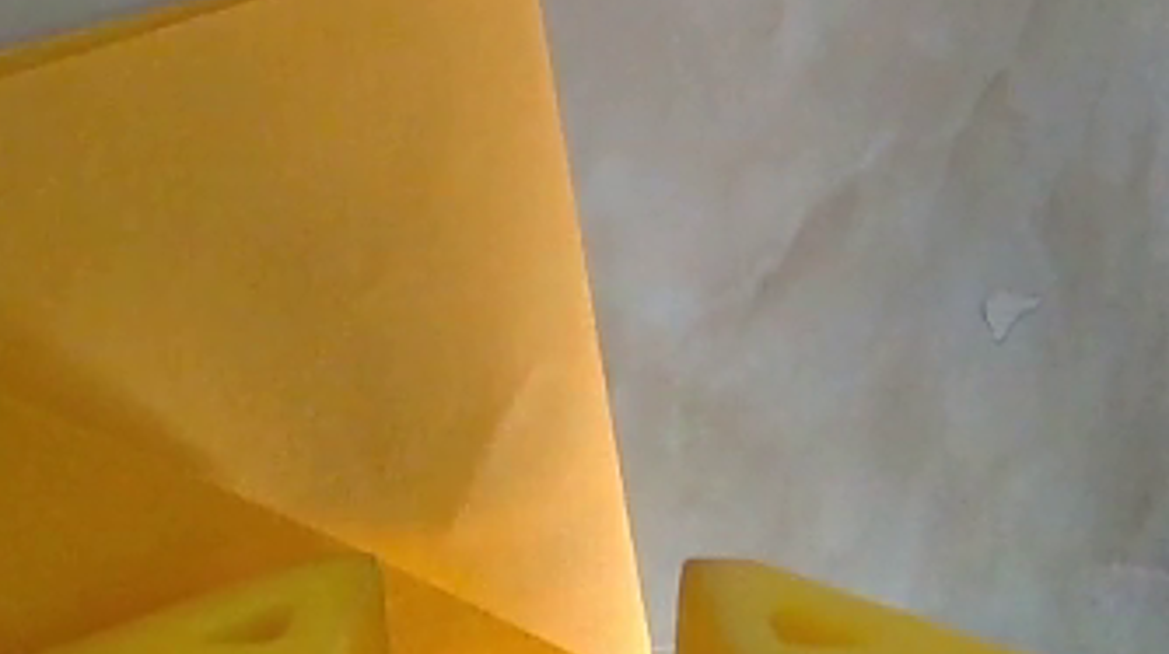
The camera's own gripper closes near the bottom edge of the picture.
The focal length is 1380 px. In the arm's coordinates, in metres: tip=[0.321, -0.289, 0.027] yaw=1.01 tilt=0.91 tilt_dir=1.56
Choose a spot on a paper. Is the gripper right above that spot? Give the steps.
Paper: at (190, 218)
Going straight down, the gripper lands at: (434, 591)
Offset right in the picture ≈ -0.018 m
Offset up in the picture ≈ 0.027 m
Picture right, in the arm's axes = (cos(yaw), sin(yaw)) = (cos(1.01), sin(1.01)) = (0.532, 0.847)
Picture up, in the arm's axes = (-sin(yaw), cos(yaw)) = (-0.847, 0.532)
Move = offset right · picture right + offset up · picture up = -0.018 · (0.532, 0.847) + 0.027 · (-0.847, 0.532) = (-0.032, -0.001) m
Target = tip + move = (0.321, -0.289) + (-0.032, -0.001) = (0.289, -0.290) m
Length of the move = √((-0.032)² + (-0.001)²) = 0.032 m
Lined up (within 0.02 m)? 0.032 ≥ 0.02, so no
